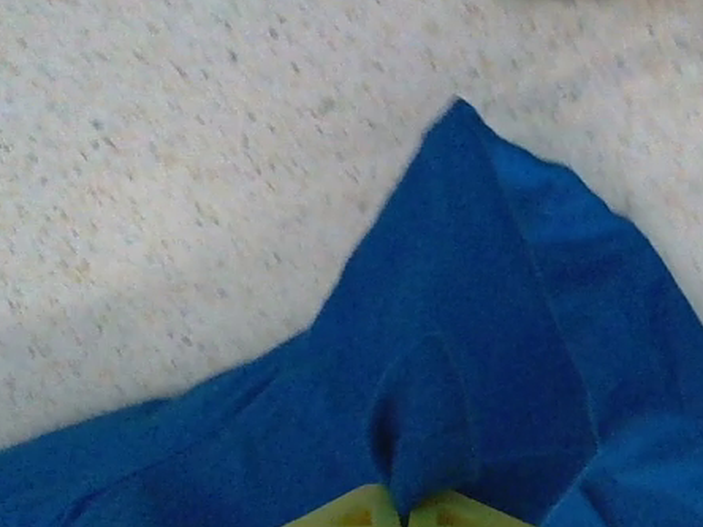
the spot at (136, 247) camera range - 28.6 cm.
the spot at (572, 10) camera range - 23.0 cm.
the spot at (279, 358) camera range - 26.5 cm.
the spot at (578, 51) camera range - 23.0 cm.
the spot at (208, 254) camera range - 27.7 cm.
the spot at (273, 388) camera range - 26.1 cm.
